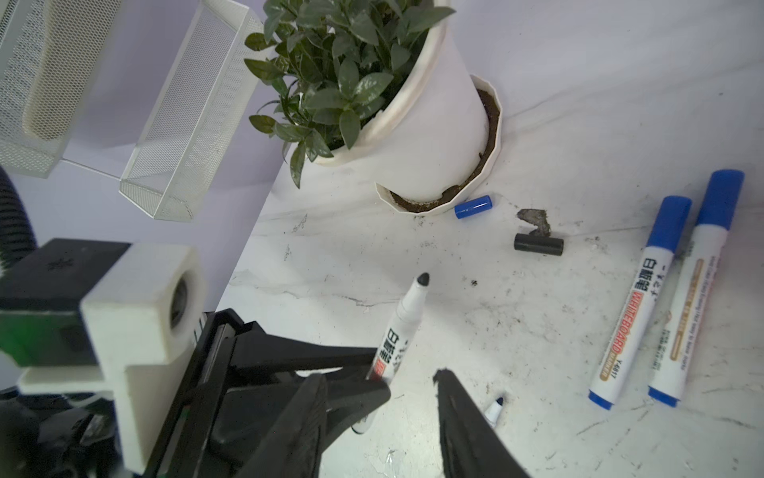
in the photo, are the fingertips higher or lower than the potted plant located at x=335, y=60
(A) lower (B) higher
A
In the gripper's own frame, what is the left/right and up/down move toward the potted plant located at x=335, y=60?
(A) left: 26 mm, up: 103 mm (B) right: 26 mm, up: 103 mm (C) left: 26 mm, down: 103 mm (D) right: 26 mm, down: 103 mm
A
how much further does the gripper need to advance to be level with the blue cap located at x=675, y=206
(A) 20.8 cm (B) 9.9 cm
B
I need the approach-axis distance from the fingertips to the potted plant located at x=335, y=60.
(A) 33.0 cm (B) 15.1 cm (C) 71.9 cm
B
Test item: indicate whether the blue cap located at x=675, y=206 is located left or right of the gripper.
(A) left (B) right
B
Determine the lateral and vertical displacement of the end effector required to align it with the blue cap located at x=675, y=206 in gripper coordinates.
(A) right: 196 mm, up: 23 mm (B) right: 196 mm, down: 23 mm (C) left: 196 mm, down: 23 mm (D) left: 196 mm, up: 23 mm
A
